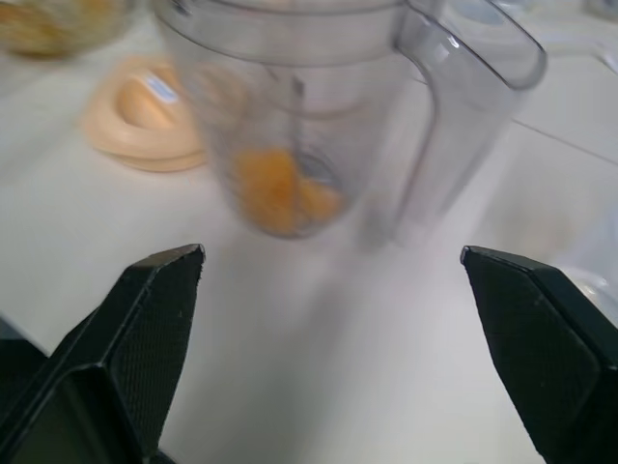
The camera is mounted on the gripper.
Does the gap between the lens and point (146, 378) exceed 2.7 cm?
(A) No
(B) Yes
(B)
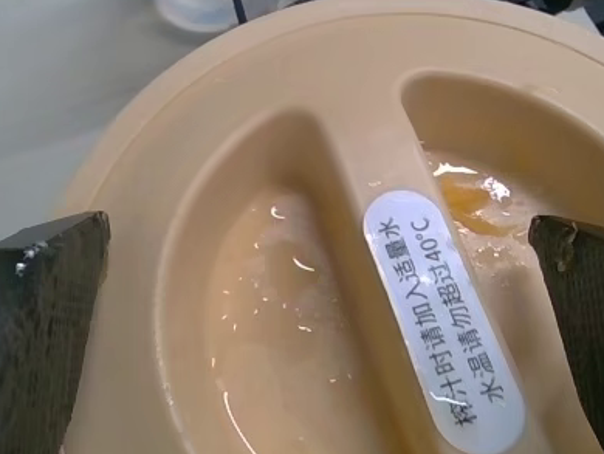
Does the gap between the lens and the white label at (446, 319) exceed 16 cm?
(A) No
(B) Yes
(A)
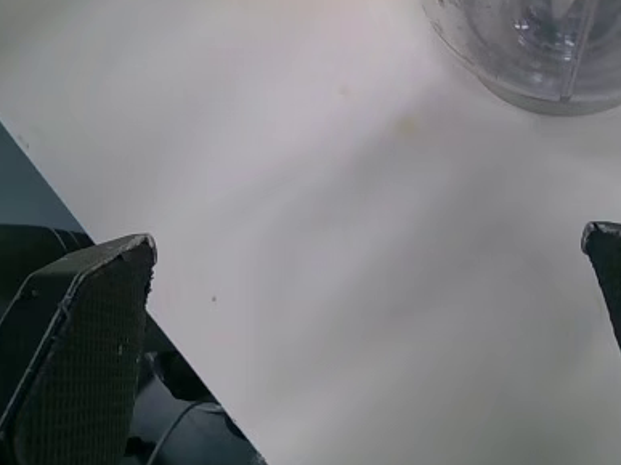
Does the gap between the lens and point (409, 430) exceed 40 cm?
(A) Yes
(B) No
(B)
